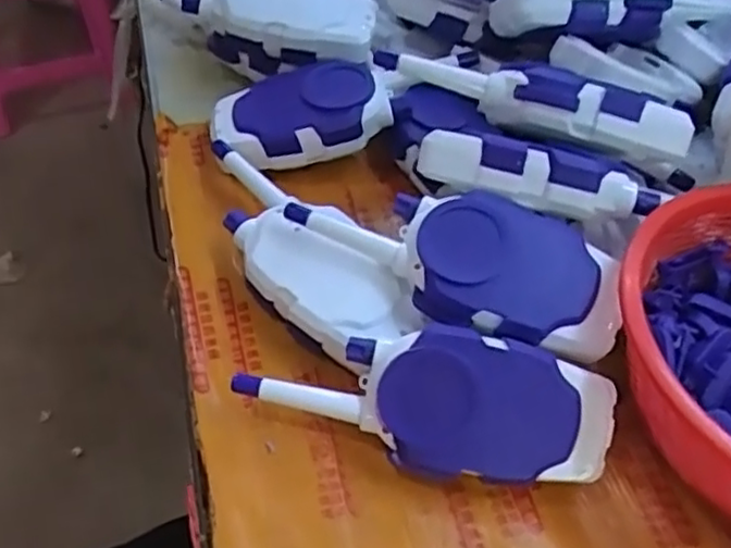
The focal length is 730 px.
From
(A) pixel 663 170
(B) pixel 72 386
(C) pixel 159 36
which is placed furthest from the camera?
(B) pixel 72 386

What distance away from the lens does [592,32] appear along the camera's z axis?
0.433m

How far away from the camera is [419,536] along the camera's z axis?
323 mm

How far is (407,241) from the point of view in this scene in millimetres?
358

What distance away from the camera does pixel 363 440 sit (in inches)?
13.63

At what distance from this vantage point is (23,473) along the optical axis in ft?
3.736

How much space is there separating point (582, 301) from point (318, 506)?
0.153 meters

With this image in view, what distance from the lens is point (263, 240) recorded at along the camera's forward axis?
0.379m

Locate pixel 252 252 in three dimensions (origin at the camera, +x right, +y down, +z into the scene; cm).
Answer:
(-5.8, -1.1, 37.7)

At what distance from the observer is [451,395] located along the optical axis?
12.45 inches

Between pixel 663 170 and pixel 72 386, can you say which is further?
pixel 72 386

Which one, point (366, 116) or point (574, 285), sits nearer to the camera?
point (574, 285)

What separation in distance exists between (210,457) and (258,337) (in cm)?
7.5

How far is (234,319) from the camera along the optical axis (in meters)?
0.389

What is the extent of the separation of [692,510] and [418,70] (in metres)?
0.259

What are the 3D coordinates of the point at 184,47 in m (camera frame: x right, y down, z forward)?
(-0.133, -0.167, 0.537)

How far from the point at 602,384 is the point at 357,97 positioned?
0.708ft

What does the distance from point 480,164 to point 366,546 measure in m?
0.187

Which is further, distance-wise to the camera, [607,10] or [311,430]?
[607,10]

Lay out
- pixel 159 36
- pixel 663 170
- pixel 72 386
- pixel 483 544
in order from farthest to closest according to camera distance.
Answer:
1. pixel 72 386
2. pixel 159 36
3. pixel 663 170
4. pixel 483 544

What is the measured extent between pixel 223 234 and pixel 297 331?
0.083 meters

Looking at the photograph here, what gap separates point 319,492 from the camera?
33.3 centimetres

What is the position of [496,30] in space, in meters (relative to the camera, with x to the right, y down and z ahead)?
(0.082, -0.152, 0.456)
